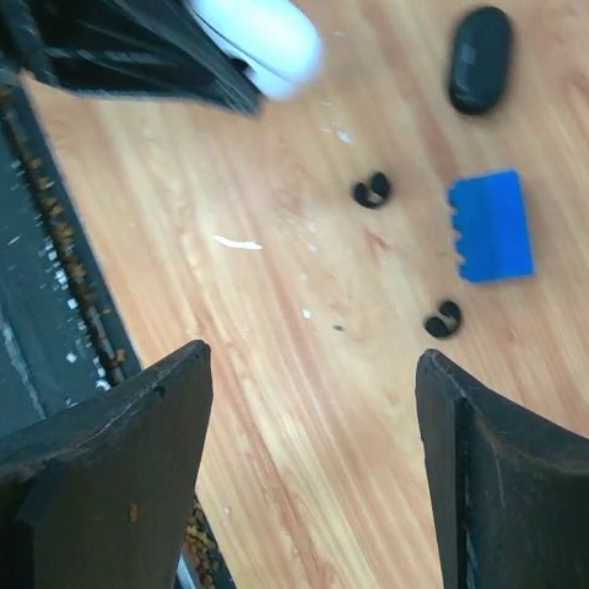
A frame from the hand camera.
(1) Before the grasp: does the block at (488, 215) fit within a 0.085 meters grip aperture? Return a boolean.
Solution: true
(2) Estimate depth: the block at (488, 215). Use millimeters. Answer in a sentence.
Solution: From the lens, the block at (488, 215) is about 319 millimeters away.
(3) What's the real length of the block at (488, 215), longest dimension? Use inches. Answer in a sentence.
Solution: In the real world, the longest dimension of the block at (488, 215) is about 2.5 inches.
